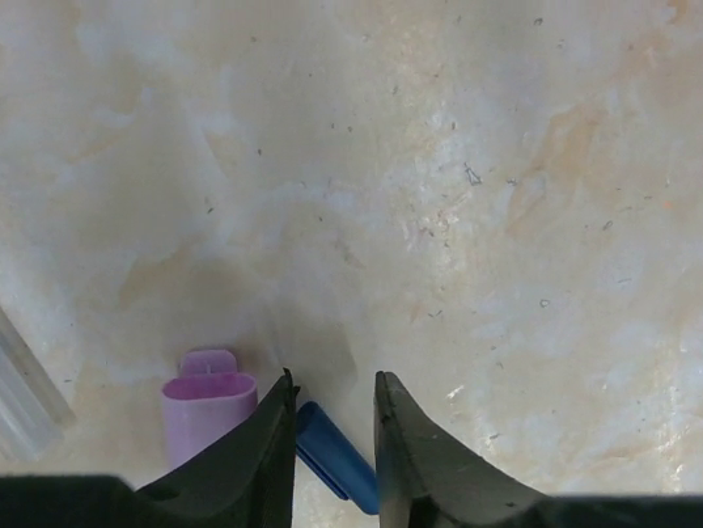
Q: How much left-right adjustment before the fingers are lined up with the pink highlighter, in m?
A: 0.031 left
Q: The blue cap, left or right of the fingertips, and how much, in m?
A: 0.002 left
